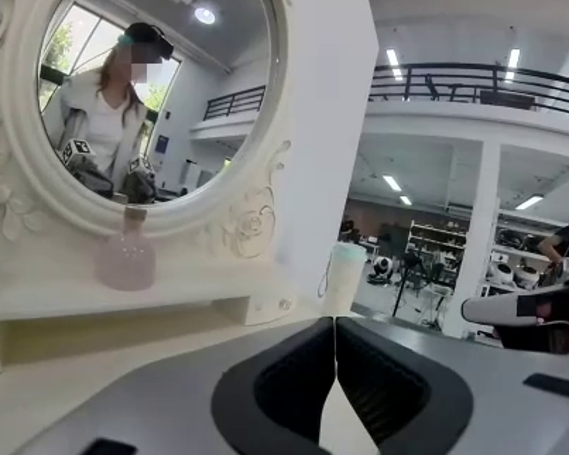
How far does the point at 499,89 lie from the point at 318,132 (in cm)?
327.1

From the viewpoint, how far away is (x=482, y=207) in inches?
64.99

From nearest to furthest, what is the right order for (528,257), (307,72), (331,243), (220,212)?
(220,212) → (307,72) → (331,243) → (528,257)

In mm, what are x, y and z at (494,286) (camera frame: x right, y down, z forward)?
(2262, 718, 1605)

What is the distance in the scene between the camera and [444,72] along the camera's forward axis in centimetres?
210.3

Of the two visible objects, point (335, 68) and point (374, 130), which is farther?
point (374, 130)

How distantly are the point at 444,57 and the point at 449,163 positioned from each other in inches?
83.51

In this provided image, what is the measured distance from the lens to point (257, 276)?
45.5cm

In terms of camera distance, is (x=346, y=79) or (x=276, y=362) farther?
(x=346, y=79)

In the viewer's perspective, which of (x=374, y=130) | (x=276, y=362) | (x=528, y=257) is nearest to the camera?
(x=276, y=362)

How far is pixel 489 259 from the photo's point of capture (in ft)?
5.380

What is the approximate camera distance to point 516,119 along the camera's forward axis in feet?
4.361

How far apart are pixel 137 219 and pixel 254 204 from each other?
0.262 metres

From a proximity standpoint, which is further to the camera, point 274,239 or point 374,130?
point 374,130

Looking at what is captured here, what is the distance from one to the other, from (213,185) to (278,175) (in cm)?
17.6

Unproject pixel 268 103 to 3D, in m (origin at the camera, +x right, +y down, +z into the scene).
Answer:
(-0.046, -0.289, 0.462)

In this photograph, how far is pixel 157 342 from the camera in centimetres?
29.7

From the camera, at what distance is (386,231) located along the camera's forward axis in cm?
442.8

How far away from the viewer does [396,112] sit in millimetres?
2307

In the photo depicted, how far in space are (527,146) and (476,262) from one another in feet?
4.902

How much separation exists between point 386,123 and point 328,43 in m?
2.423

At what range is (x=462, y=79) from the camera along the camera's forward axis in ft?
6.377

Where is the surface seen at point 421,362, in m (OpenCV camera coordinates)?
(0.044, 0.048, 0.057)
